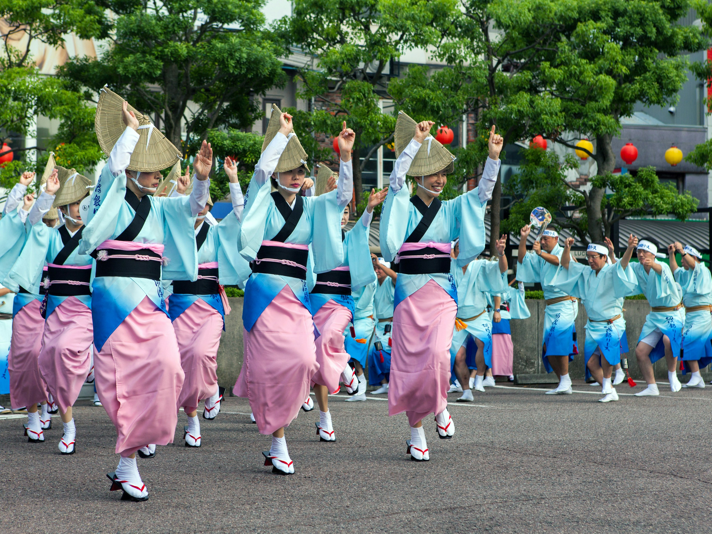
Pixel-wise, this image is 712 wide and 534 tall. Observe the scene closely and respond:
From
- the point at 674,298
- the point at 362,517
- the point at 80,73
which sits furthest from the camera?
the point at 80,73

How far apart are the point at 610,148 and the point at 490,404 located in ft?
33.8

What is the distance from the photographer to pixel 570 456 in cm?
529

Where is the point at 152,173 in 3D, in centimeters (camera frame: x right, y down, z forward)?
(-121, -55, 469)

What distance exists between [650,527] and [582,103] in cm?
1252

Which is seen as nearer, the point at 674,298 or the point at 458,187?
the point at 674,298

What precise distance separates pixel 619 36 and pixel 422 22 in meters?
4.13

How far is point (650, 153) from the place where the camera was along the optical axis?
24.1 m

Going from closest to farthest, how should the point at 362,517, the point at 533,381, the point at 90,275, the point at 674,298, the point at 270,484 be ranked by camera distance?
the point at 362,517 < the point at 270,484 < the point at 90,275 < the point at 674,298 < the point at 533,381

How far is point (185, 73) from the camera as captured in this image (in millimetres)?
15276

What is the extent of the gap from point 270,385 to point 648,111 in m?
24.0

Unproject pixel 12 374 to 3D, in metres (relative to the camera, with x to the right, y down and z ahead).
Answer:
(-2.81, 0.88, 6.48)

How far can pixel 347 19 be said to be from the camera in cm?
1481

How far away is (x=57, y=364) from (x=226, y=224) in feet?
5.22

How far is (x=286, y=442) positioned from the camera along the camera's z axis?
241 inches

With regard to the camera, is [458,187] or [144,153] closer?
[144,153]

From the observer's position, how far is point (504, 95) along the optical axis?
14731 millimetres

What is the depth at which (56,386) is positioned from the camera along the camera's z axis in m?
5.75

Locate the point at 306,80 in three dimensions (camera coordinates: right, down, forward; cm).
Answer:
(-98, -371, 1567)

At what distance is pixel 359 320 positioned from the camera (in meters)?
10.2

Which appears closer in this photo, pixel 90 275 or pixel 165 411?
pixel 165 411

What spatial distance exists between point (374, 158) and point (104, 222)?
55.4ft

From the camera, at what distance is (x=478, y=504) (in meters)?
3.96
